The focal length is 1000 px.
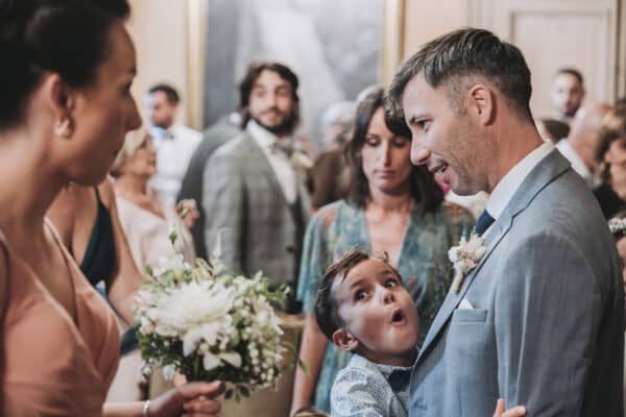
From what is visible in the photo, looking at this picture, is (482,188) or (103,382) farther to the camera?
(482,188)

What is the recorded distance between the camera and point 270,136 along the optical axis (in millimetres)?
6238

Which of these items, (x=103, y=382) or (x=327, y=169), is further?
(x=327, y=169)

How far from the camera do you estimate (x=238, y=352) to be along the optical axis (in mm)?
2109

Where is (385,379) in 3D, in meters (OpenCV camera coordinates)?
(0.21, 0.50, 2.90)

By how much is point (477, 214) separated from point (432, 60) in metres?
2.73

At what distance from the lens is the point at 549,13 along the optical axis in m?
10.4

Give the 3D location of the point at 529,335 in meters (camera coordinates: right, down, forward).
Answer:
(0.45, 0.27, 2.10)

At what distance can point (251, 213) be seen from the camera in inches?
237

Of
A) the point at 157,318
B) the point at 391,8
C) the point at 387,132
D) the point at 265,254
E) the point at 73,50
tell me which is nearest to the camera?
the point at 73,50

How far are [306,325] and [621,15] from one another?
25.1 ft

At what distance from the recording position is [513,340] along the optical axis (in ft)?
6.97

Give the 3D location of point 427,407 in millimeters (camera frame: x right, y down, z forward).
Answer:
(281, 489, 2463)

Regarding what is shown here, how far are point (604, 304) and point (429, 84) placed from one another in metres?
0.68

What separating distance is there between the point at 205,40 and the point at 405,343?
27.2ft

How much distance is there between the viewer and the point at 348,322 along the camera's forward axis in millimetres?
3070

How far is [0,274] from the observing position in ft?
5.22

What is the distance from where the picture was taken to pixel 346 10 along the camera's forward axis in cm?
1095

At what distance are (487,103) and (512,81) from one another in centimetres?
9

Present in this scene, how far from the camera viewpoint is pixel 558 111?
9250 mm

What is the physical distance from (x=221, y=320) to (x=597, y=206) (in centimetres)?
90

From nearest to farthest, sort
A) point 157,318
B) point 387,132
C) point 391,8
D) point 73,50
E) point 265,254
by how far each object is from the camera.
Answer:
point 73,50
point 157,318
point 387,132
point 265,254
point 391,8

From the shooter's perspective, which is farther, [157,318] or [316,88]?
[316,88]
